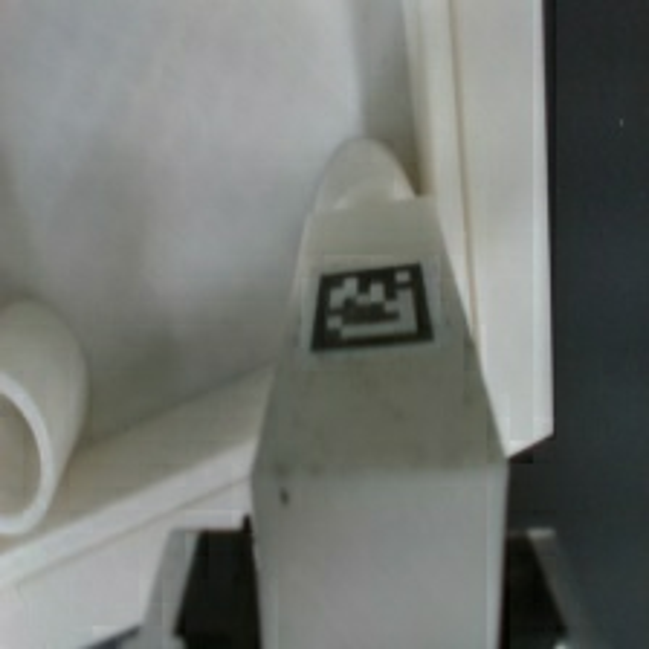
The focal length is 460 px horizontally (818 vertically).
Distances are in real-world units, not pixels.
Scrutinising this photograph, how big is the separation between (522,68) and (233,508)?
0.360 feet

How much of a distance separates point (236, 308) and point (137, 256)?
0.033 m

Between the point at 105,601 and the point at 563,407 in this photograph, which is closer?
the point at 105,601

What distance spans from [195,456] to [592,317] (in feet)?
0.465

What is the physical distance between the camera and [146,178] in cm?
14.4

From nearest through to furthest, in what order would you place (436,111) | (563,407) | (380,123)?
(436,111), (380,123), (563,407)

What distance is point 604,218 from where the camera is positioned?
0.158m

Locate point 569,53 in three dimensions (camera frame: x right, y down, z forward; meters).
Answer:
(0.075, -0.047, 0.144)

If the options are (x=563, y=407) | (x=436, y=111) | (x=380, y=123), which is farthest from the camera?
(x=563, y=407)

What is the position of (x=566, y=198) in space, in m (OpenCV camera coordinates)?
(0.080, -0.023, 0.155)

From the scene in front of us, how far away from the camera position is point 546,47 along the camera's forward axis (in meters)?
0.143

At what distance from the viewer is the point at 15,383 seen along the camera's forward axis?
132 mm

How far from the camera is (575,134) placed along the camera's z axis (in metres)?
0.150

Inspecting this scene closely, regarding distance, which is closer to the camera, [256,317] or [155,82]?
[155,82]

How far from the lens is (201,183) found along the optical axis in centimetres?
14.6

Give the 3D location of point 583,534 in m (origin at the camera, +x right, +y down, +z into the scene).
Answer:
(0.106, 0.051, 0.192)

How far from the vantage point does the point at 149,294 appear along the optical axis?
0.505 feet

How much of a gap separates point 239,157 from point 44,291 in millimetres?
70

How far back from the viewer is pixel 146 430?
0.161 metres

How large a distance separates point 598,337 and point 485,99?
0.281 ft

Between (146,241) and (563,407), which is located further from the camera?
(563,407)

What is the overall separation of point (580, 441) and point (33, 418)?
19.1 centimetres

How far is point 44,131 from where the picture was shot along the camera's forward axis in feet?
0.458
